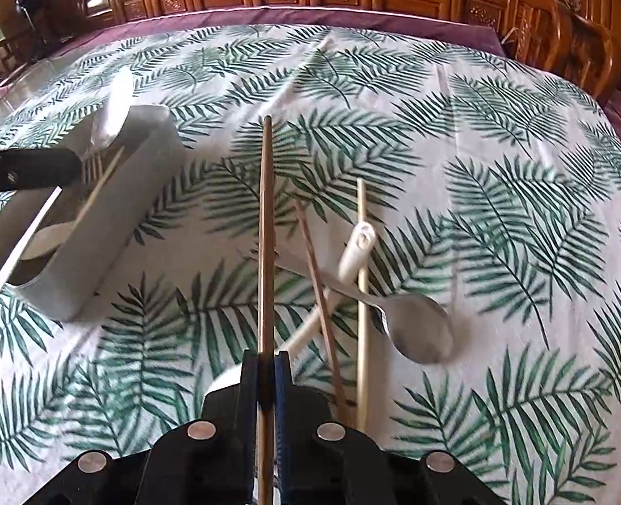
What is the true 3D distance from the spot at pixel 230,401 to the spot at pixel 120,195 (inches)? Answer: It's about 8.4 inches.
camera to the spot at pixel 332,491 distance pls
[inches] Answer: Depth: 2.5 inches.
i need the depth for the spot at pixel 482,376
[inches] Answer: Close to 7.5 inches.
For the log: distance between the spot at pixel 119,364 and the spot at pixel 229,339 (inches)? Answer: The distance is about 3.1 inches.
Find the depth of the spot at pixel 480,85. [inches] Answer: The depth is 16.2 inches.
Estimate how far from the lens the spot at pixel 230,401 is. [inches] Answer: It's 3.6 inches away.
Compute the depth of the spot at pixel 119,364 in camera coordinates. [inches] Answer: About 7.9 inches from the camera.
